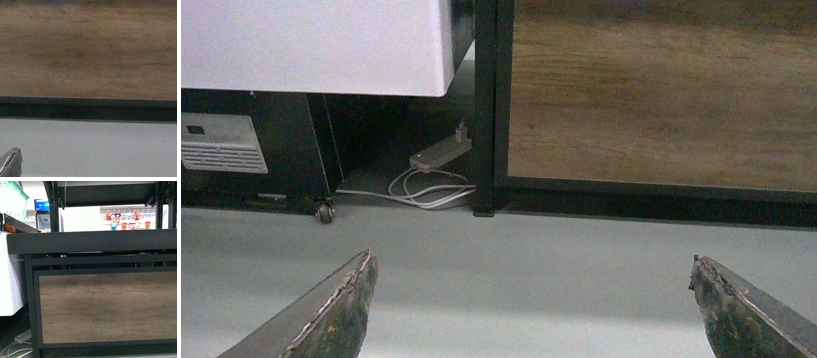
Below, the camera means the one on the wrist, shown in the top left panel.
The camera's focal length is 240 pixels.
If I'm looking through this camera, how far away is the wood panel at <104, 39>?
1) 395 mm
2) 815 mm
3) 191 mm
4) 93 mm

2)

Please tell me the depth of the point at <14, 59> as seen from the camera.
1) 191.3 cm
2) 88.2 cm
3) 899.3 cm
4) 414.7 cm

2)

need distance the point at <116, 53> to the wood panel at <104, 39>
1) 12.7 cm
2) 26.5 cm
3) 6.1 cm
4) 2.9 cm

3)

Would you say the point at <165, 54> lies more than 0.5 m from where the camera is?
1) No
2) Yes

2)

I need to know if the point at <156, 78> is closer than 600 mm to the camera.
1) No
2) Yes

1)

